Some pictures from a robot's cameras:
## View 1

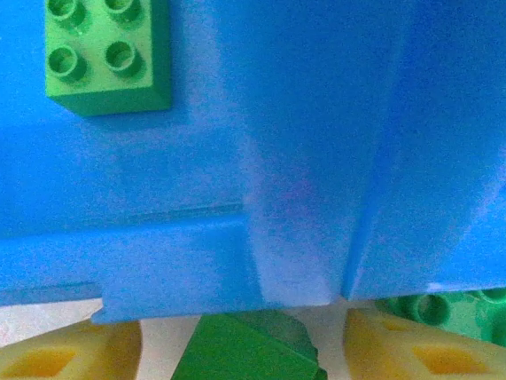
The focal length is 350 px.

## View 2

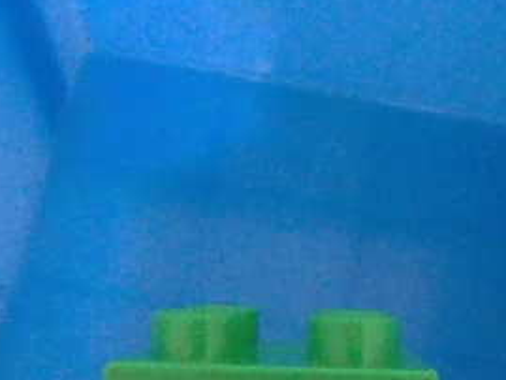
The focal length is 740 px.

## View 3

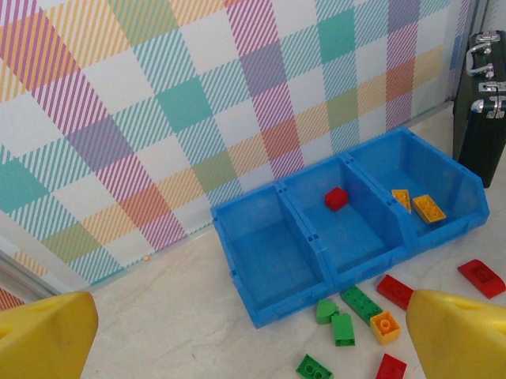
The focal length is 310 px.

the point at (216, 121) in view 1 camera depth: 11 centimetres
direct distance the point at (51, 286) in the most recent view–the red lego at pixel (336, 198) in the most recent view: 68 centimetres
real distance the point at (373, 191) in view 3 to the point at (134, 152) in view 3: 47 centimetres
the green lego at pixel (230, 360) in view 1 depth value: 8 centimetres
